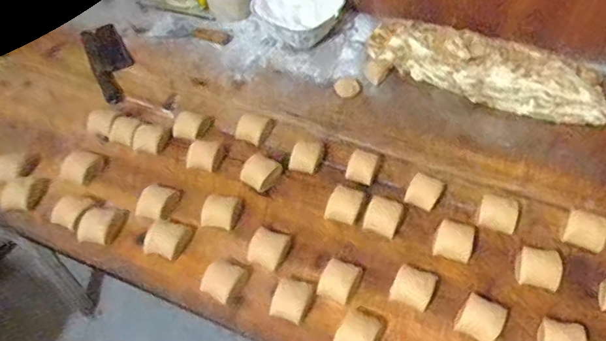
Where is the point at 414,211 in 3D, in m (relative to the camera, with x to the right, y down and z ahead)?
(0.184, 0.067, 0.763)

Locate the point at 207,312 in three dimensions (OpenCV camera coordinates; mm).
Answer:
(-140, 207, 674)

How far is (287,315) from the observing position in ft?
2.14

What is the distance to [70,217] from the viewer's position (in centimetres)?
76.4

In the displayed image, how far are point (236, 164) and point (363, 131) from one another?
250 millimetres

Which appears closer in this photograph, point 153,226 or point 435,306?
point 435,306

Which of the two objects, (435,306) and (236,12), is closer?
(435,306)

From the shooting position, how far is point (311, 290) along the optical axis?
67.3 cm

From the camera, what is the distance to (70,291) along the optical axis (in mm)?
1319

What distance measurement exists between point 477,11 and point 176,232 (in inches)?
30.34

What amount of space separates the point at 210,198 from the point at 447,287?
1.324 ft

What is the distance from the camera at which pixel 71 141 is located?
2.838 feet

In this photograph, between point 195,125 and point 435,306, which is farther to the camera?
point 195,125

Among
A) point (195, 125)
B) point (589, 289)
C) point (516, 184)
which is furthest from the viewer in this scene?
point (195, 125)

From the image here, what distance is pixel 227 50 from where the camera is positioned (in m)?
1.01

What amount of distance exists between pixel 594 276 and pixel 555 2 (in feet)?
1.79

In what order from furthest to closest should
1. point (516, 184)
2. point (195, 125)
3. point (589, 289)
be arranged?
point (195, 125), point (516, 184), point (589, 289)

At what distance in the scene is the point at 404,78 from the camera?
3.181ft

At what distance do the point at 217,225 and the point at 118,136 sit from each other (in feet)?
0.93

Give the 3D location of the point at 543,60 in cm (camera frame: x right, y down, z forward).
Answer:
(45.0, -20.6, 86.3)

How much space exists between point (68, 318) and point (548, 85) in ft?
4.33

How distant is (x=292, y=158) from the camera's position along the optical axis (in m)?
0.82

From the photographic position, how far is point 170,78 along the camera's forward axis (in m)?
0.97
